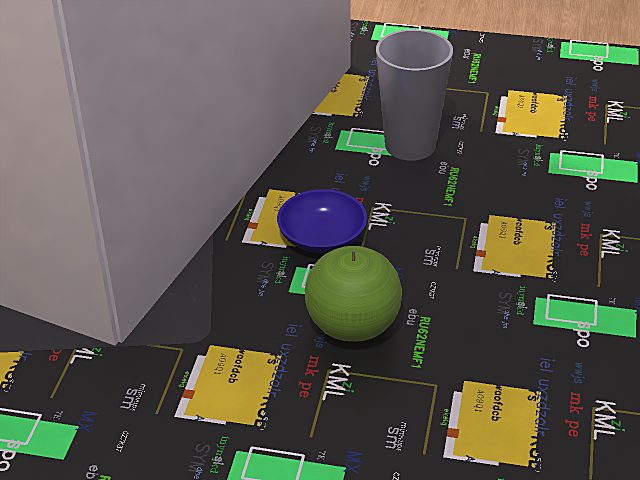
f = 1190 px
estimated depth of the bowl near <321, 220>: 1124 mm.
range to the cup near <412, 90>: 1134 mm.
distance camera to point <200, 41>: 992 mm.
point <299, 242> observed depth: 1072 mm.
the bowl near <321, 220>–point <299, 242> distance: 59 mm.
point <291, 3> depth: 1138 mm.
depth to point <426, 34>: 1169 mm.
